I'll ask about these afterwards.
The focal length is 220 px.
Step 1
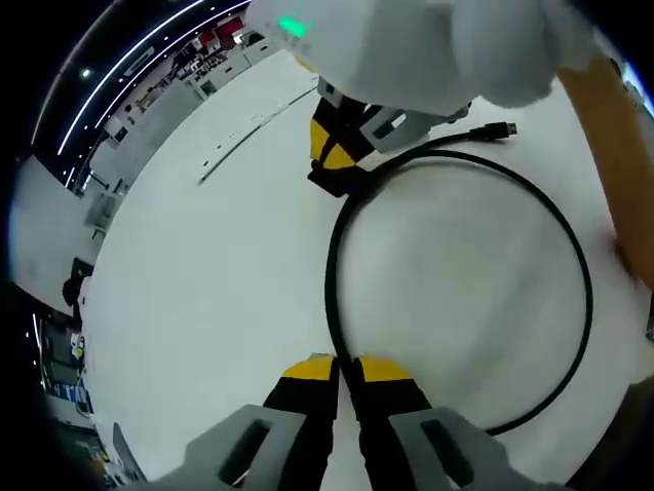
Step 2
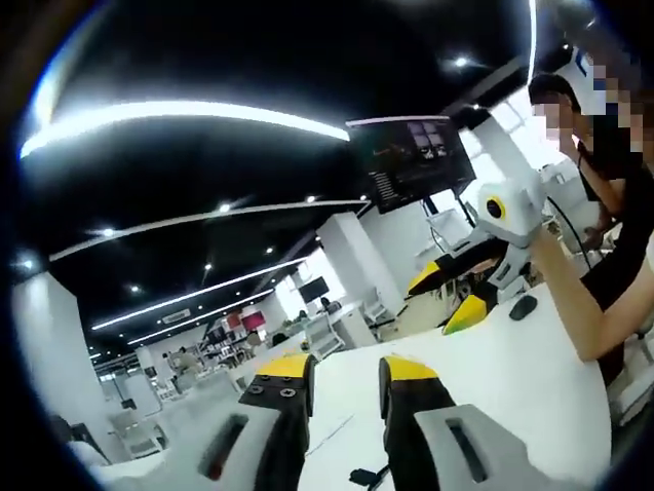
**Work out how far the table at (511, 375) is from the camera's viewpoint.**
9.4 inches

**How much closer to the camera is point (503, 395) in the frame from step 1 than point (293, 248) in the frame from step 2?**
219.6 inches

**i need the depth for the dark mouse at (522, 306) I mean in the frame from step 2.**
16.2 inches

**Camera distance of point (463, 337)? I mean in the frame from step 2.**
20.3 inches

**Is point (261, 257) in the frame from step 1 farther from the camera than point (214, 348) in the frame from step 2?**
No

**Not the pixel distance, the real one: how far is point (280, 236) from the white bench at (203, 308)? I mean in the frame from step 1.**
4.1 inches

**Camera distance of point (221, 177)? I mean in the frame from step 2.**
101.0 inches

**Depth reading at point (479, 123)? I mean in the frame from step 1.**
6.2 inches

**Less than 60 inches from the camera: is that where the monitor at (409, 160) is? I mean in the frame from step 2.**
Yes

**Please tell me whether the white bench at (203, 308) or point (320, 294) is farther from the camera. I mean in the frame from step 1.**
The white bench at (203, 308)

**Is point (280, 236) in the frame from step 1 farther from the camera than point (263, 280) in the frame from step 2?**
No

